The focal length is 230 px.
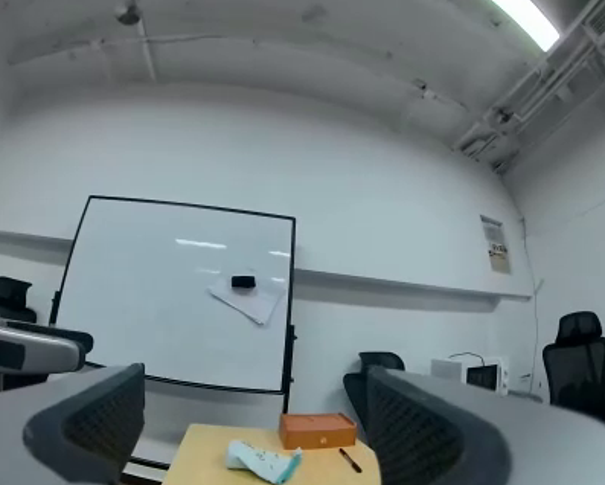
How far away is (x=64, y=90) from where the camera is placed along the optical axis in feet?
4.00

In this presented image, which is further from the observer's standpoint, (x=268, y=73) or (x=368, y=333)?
(x=268, y=73)

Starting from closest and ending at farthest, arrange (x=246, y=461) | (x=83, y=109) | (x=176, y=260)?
(x=246, y=461), (x=176, y=260), (x=83, y=109)

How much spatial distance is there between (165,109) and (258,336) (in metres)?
1.73

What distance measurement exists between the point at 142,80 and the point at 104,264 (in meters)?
1.73

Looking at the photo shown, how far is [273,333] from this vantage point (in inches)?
39.53

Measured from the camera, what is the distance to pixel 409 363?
147.9 cm

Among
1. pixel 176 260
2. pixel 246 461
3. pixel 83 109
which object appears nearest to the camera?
pixel 246 461

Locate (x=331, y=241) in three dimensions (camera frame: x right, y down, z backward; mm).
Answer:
(177, -5, -1419)

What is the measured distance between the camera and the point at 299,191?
58.14 inches

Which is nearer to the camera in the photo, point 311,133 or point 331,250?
point 331,250

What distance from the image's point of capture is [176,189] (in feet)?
4.03

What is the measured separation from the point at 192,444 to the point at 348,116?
234.1cm

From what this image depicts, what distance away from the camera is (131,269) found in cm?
87.6

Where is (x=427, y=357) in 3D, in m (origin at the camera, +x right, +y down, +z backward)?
(0.948, 0.818, -1.539)

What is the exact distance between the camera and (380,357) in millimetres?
1337

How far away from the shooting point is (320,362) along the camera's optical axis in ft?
4.27

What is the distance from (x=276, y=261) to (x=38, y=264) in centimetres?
152.1

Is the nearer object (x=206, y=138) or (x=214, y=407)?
(x=214, y=407)

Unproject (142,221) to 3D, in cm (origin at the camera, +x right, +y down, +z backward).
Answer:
(-78.1, -11.3, -96.0)

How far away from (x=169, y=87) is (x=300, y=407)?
254.4cm

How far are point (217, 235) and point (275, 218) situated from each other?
31.3 cm

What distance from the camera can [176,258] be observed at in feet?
3.16
